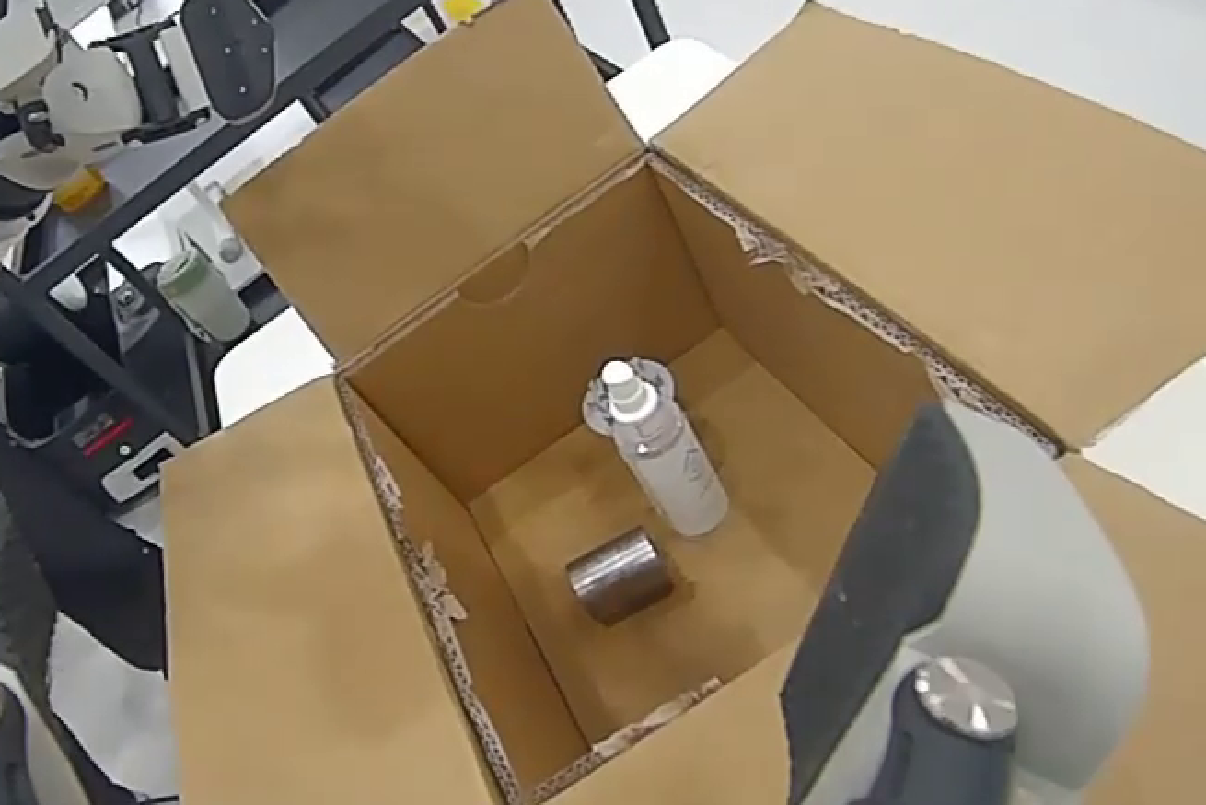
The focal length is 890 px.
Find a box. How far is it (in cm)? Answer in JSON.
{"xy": [882, 221], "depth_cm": 38.4}
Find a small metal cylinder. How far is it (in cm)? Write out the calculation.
Pixel: (614, 579)
Endpoints: (576, 601), (664, 555)
Size in the image = sqrt((664 - 576)**2 + (601 - 555)**2) = 99 px
True size ~ 5.5 cm
Distance from the camera = focal length * true size / size in the image = 890 * 5.5 / 99 = 49.4 cm
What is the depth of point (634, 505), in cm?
55.6
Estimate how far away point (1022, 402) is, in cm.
30.7
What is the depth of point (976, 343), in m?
0.328
